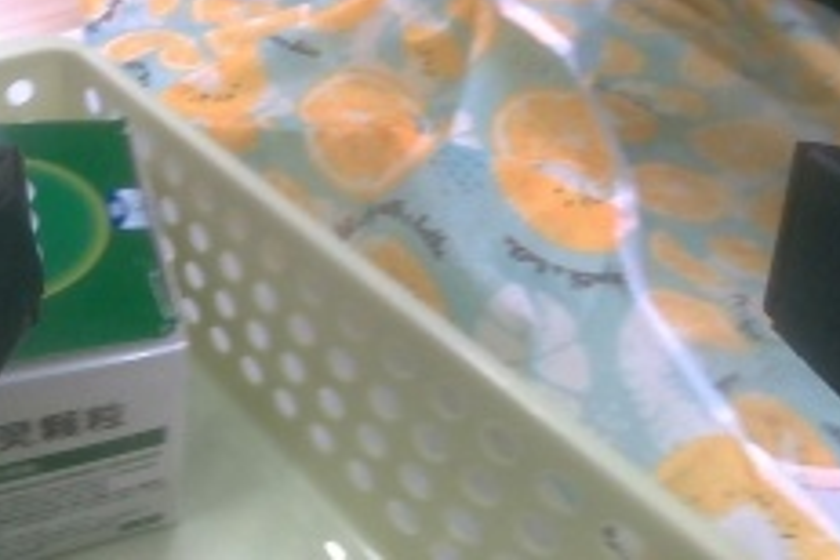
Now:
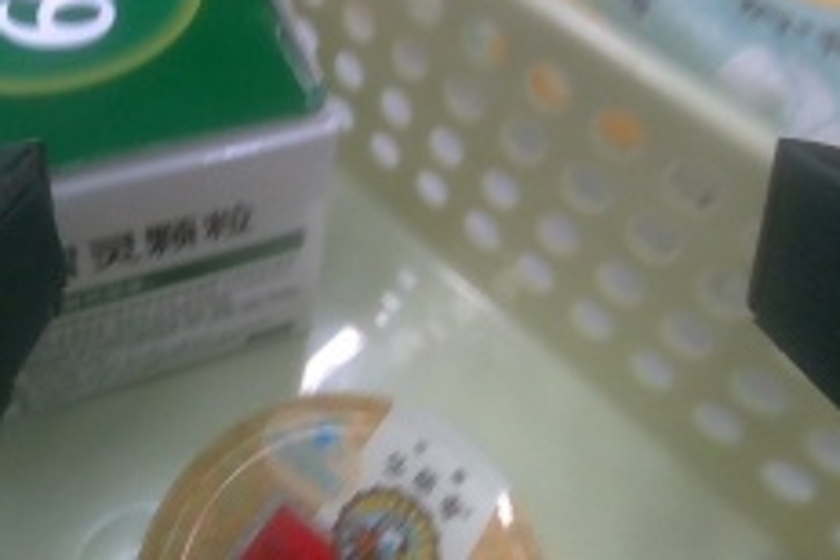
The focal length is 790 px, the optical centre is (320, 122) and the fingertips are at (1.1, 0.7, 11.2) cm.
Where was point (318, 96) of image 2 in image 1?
[172, 324]
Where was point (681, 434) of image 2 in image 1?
out of view
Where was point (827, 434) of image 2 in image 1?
out of view
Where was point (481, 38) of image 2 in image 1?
[311, 285]
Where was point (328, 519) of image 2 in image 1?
out of view
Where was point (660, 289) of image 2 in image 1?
[441, 486]
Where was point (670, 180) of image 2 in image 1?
[438, 399]
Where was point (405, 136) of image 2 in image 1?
[264, 358]
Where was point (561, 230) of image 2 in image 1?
[374, 439]
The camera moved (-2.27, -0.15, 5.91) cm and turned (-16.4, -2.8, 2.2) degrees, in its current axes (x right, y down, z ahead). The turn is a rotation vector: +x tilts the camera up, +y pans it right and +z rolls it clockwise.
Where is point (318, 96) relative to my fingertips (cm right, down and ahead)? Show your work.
Match in image 1: (172, 324)
Lens distortion: small
Without the rotation = (172, 324) rotated by (16.4, 2.8, -2.2) degrees = (219, 98)
Disparity in x = 219 - 318 = -99 px
Pixels from centre = 219 - 320 = -101 px
Depth = (focal length × move right - pixels from centre × move ahead) / disparity = (790 × (-2.27) - (-101) × 5.91) / (-99) = (-1793.3 - (-596.91)) / (-99) = -1196.39 / (-99) = 12.1 cm
Right of the camera = (x - centre x) × depth / focal length = (318 - 320) × 12.1 / 790 = 0.0 cm
Down from the camera = (y - centre y) × depth / focal length = (96 - 122) × 12.1 / 790 = -0.4 cm
Offset = (right, down, depth) - fingertips = (0.0, -0.4, 12.1) - (1.1, 0.7, 11.2) = (-1.1, -1.1, 0.9) cm
Would the fingertips close on that exact spot? maybe
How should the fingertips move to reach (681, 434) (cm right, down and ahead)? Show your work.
Match in image 1: out of view, so can't triangulate
Depth ≈ 16.3 cm
Right of the camera = (x - centre x) × depth / focal length = (681 - 320) × 16.3 / 790 = 7.4 cm
Down from the camera = (y - centre y) × depth / focal length = (434 - 122) × 16.3 / 790 = 6.4 cm
Offset = (right, down, depth) - fingertips = (7.4, 6.4, 16.3) - (1.1, 0.7, 11.2) = (6.3, 5.7, 5.1) cm
Would the fingertips close on that exact spot? no
